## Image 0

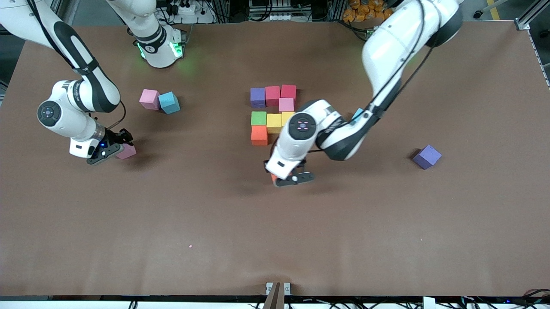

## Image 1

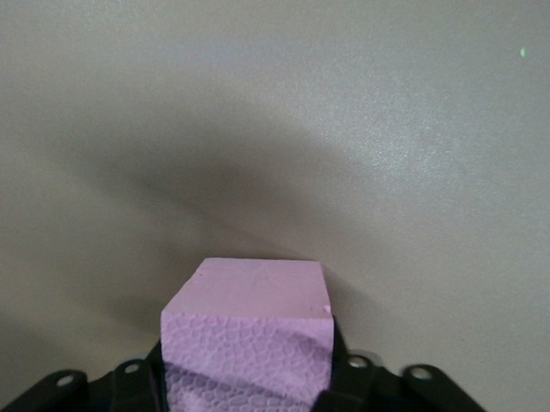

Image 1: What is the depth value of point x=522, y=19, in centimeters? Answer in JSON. {"value_cm": 14.1}
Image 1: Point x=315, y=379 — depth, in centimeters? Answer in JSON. {"value_cm": 11.3}
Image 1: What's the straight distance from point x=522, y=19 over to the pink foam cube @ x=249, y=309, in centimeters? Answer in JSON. {"value_cm": 16.4}
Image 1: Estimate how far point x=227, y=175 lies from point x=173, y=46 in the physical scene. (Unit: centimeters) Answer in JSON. {"value_cm": 6.4}
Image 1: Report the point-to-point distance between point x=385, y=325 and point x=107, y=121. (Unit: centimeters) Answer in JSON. {"value_cm": 17.2}
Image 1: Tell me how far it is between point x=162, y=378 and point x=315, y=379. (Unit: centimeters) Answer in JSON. {"value_cm": 5.4}
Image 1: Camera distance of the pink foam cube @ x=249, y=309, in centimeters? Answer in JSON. {"value_cm": 11.5}
